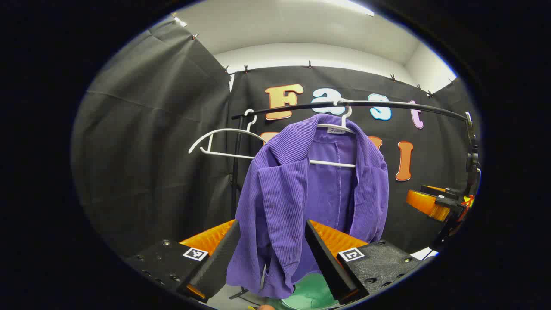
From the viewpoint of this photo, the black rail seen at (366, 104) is 10.8 inches away.
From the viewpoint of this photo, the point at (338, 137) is 12.1 inches away.
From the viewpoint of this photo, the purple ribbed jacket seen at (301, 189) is 8.9 inches away.
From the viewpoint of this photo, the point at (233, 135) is 36.1 inches away.
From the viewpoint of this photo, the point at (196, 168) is 25.6 inches away.
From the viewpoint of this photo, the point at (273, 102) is 34.3 inches away.
